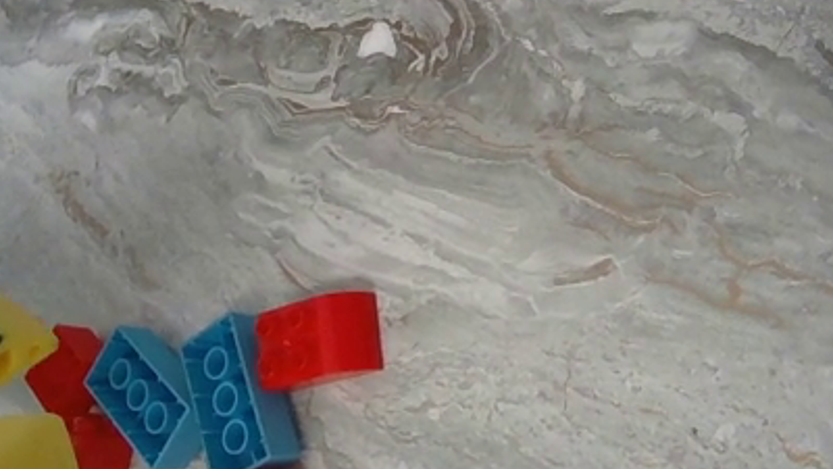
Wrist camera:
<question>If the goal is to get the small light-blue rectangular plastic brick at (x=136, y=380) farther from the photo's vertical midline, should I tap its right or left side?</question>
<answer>right</answer>
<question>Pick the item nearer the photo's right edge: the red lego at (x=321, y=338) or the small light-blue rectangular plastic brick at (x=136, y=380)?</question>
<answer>the red lego</answer>
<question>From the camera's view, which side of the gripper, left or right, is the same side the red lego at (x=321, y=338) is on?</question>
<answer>left</answer>
